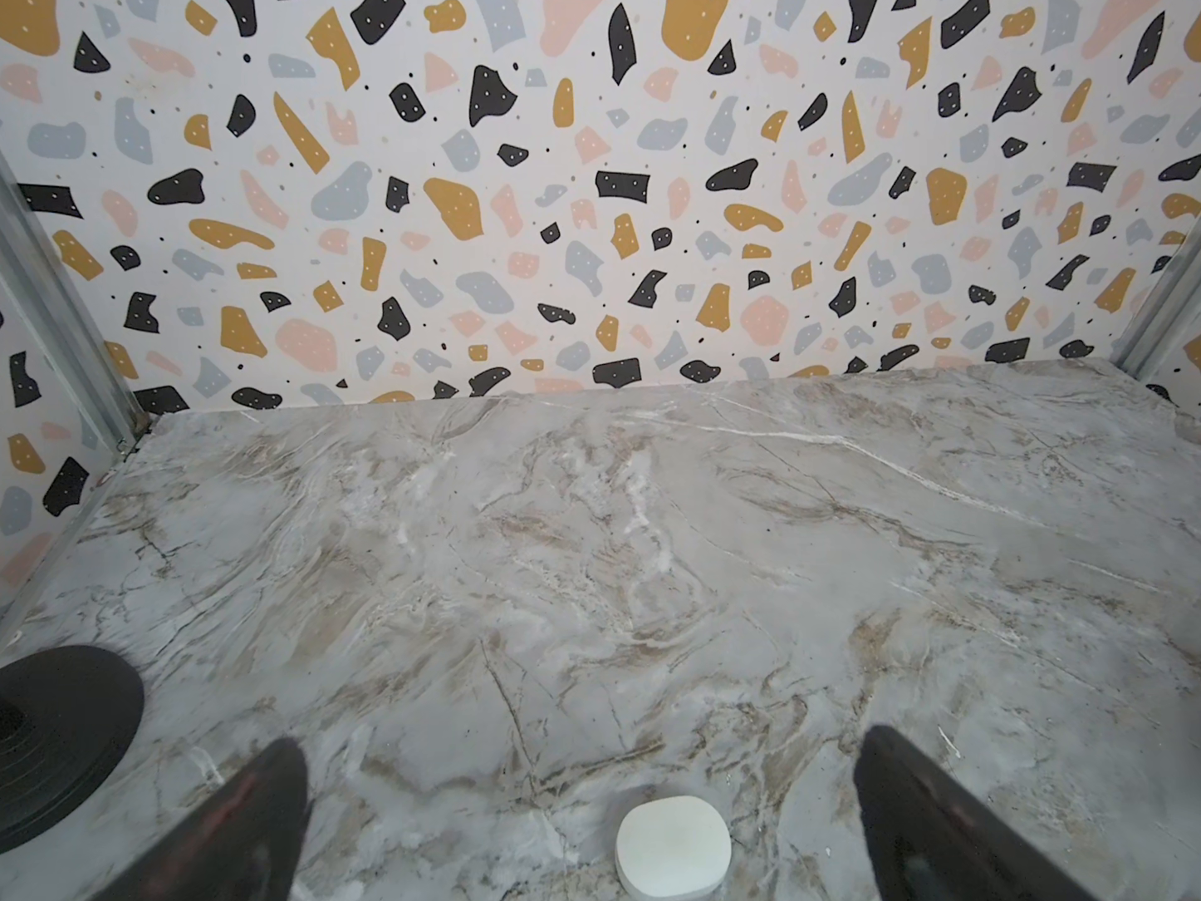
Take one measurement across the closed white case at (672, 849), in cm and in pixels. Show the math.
Real size ~ 6.1 cm
Opposite edges: (616, 867), (729, 833)
Size in the image = sqrt((729 - 616)**2 + (867 - 833)**2) = 118 px
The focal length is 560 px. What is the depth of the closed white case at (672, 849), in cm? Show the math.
Distance from the camera = focal length * real size / size in the image = 560 * 6.1 / 118 = 28.9 cm
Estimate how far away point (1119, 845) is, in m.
0.308
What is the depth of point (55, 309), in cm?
49.5
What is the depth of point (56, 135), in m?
0.439
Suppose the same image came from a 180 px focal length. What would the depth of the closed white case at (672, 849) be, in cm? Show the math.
Distance from the camera = focal length * real size / size in the image = 180 * 6.1 / 118 = 9.3 cm
